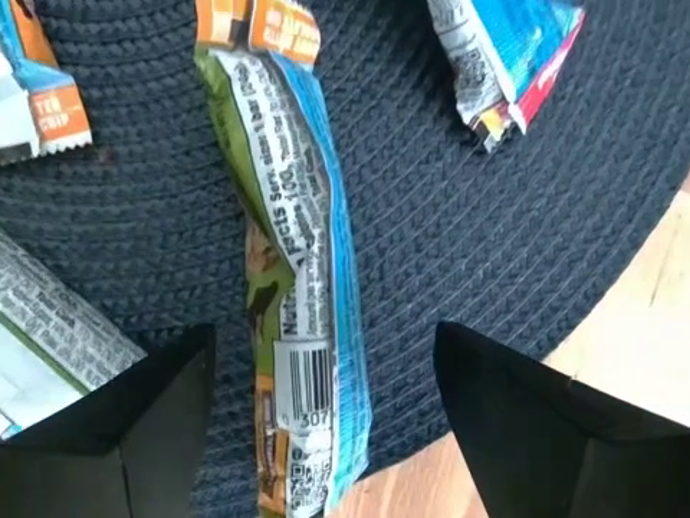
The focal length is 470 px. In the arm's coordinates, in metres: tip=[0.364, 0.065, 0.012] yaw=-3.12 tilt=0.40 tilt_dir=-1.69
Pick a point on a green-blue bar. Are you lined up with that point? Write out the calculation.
Green-blue bar: at (301, 301)
Spot straight below the gripper: (327, 340)
Gap right in the picture ~ -0.007 m
Gap up in the picture ~ 0.009 m
Picture right, in the arm's axes = (cos(yaw), sin(yaw)) = (cos(-3.12), sin(-3.12)) = (-1.000, -0.022)
Picture up, in the arm's axes = (-sin(yaw), cos(yaw)) = (0.022, -1.000)
Move = gap right * picture right + gap up * picture up = -0.007 * (-1.000, -0.022) + 0.009 * (0.022, -1.000) = (0.007, -0.009) m
Target = tip + move = (0.364, 0.065) + (0.007, -0.009) = (0.371, 0.056) m
Length of the move = sqrt(0.007**2 + (-0.009)**2) = 0.011 m
Lined up (within 0.02 m)? 0.011 < 0.02, so yes
